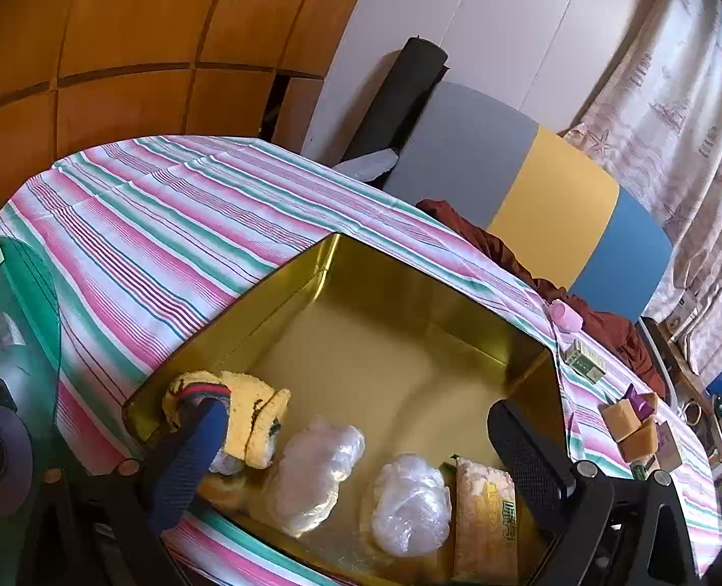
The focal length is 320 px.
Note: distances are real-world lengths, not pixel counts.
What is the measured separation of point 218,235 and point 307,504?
1.003 feet

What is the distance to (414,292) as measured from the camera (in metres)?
0.334

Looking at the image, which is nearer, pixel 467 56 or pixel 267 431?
pixel 267 431

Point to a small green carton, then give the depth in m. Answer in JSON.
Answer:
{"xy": [584, 362], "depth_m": 0.374}

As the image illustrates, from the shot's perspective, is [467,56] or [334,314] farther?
[467,56]

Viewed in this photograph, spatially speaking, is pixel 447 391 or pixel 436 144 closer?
pixel 447 391

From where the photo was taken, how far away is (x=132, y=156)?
1.381ft

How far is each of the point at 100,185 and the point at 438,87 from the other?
3.424 feet

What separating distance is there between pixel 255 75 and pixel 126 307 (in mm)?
928

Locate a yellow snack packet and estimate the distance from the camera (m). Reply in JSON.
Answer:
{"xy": [487, 522], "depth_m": 0.154}

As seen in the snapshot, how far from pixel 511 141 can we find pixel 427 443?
1.015m

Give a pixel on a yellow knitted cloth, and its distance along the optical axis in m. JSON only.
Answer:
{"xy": [252, 416], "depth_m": 0.156}

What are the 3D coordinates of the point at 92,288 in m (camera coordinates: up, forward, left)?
(0.008, 0.213, 0.250)

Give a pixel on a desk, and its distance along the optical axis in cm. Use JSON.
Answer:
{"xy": [154, 236], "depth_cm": 29.7}

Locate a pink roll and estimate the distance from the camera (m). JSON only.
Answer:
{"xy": [566, 317], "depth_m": 0.448}

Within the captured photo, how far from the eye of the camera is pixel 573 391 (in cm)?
35.0

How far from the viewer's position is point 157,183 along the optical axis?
15.01 inches

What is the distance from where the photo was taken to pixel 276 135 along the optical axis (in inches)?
43.46

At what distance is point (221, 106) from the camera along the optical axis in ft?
2.462

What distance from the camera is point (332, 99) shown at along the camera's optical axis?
4.070 ft

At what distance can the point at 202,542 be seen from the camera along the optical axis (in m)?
0.121

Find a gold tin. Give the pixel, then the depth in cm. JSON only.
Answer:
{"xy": [389, 308], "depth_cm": 34.4}

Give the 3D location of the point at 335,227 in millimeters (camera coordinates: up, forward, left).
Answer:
(94, 440, 36)
